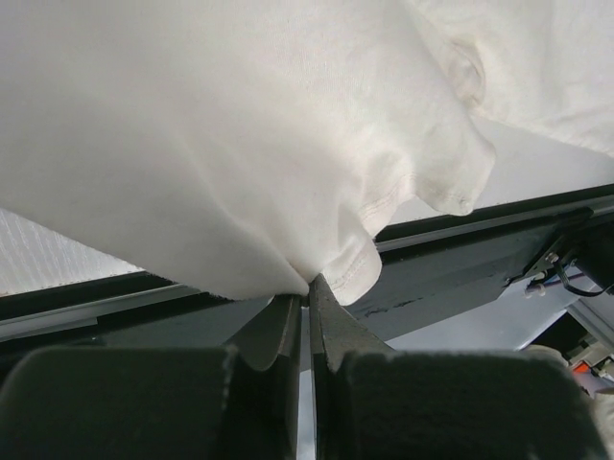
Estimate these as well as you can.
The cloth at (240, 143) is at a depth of 13.6 centimeters.
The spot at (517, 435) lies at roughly 2.9 centimeters from the camera.
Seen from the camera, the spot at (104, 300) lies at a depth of 18.4 centimeters.
